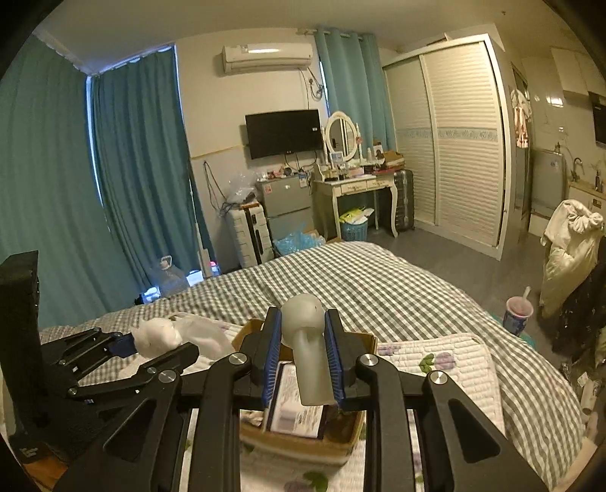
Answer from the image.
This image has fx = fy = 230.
Checking: how far is the spot at pixel column 170, row 312 from my camera right now? [feet] Number only.
1.8
Quick one: the box at column 303, row 443 nearer the lens than the grey checked bedspread at column 378, row 280?
yes
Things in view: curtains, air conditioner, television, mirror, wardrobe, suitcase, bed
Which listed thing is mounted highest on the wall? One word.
Conditioner
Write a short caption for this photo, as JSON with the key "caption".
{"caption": "A black gripper holds a pale object over a box on a bed in a small room."}
Quick one: depth of the spot at pixel column 150, row 172? [feet] Number only.
5.6
How far back from the lens is the spot at pixel column 340, row 91? [feet] Number only.
6.6
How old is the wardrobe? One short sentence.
The photo can't show how old the wardrobe is.
